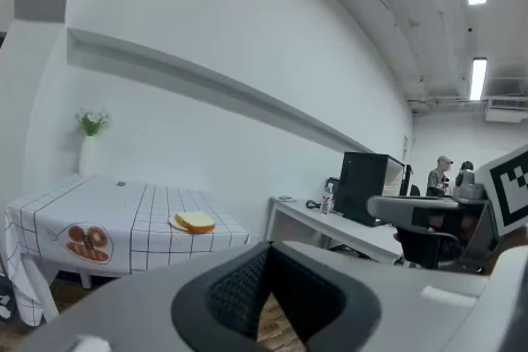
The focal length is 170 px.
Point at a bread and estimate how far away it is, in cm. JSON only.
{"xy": [192, 220], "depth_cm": 53.6}
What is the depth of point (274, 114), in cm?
125.6
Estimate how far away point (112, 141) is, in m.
0.727
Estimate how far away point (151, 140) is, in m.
0.843
